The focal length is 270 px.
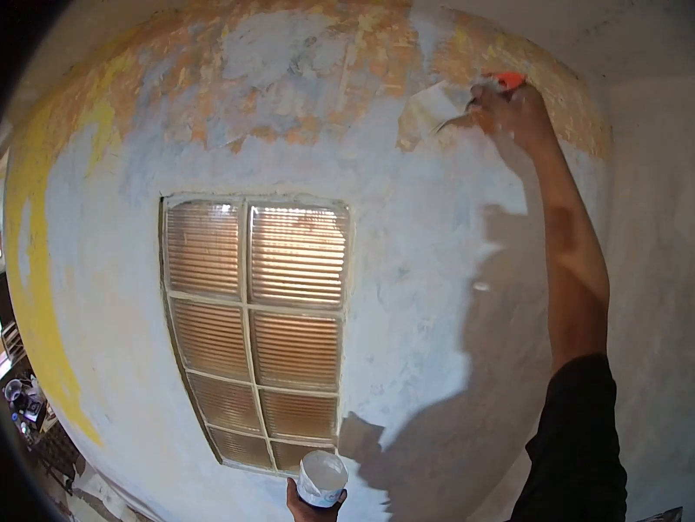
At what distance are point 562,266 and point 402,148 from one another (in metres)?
0.292

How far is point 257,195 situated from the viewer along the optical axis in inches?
16.13

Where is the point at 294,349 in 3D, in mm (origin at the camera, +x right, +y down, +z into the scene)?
(-107, 169, 495)

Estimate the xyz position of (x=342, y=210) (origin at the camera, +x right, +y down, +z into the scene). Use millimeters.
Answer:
(-9, -82, 429)

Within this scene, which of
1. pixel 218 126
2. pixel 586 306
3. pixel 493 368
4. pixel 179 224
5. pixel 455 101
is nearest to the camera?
pixel 586 306

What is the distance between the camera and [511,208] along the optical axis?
16.14 inches

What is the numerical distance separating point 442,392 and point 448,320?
0.179m

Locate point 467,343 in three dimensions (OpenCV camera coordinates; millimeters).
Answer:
(234, 165, 472)

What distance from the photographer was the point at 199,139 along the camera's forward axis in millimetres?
375

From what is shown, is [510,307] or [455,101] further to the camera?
[510,307]

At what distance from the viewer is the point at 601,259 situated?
19.1 centimetres

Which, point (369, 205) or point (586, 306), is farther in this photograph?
point (369, 205)

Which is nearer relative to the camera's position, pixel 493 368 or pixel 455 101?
pixel 455 101

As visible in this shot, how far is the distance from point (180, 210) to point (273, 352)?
325mm

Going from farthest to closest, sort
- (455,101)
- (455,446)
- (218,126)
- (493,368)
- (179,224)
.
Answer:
(455,446) → (493,368) → (179,224) → (218,126) → (455,101)

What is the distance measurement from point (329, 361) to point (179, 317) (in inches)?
13.12

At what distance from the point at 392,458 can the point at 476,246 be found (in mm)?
556

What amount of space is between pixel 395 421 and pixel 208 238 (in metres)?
0.535

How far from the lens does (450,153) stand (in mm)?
394

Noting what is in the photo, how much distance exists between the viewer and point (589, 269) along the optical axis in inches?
7.54

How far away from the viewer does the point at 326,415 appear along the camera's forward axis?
527mm

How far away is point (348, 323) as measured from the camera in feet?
1.506

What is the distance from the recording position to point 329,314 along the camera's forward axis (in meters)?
0.477
